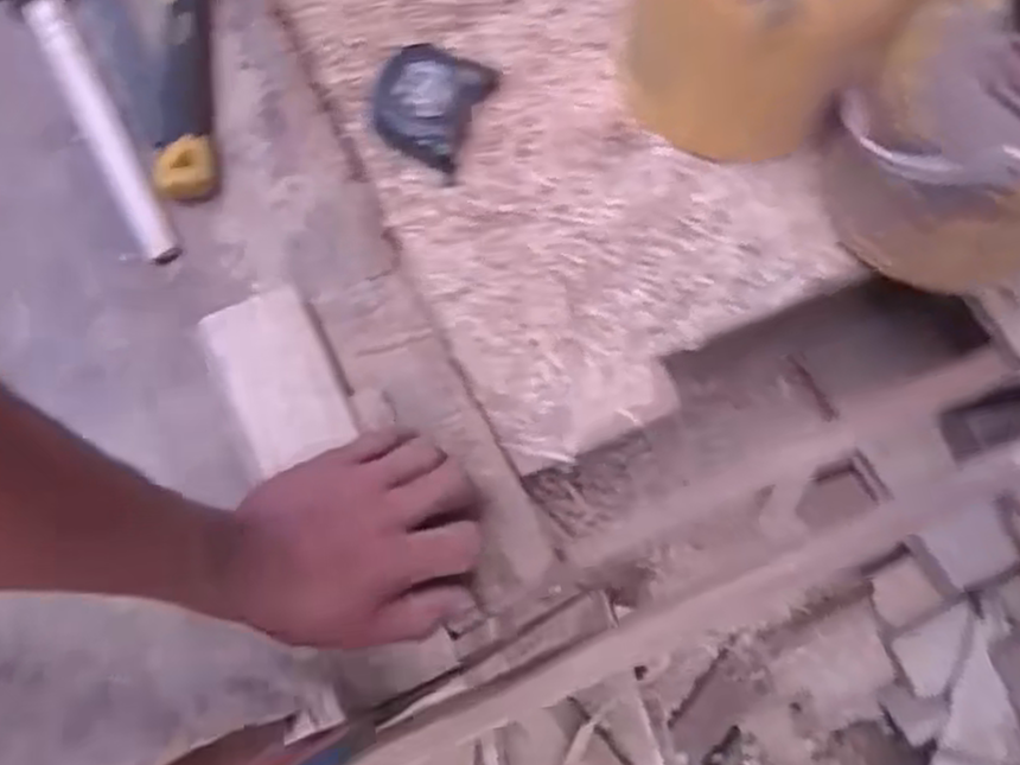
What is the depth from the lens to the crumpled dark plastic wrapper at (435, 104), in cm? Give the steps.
Opposite edges: (452, 52), (402, 156)
Real span across the line of sight ≈ 8.5 cm
Span in pixels = sqrt((452 - 402)^2 + (156 - 52)^2) = 115 px
Focal length ≈ 890 px
Distance = focal length * real span / span in pixels = 890 * 8.5 / 115 = 65.8 cm
